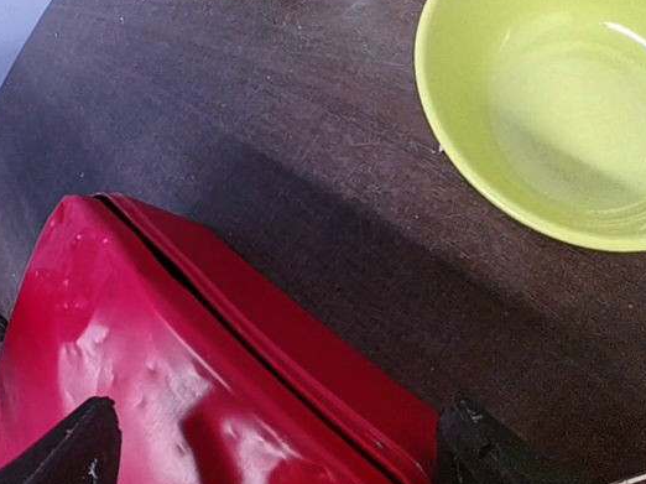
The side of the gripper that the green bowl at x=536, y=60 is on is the right.
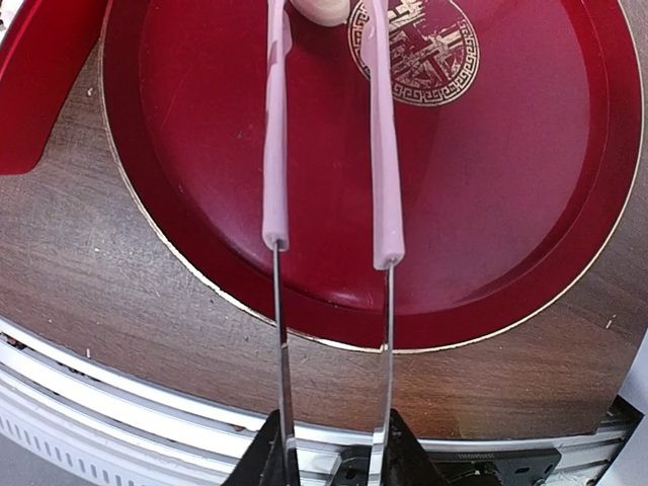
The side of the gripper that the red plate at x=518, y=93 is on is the right.
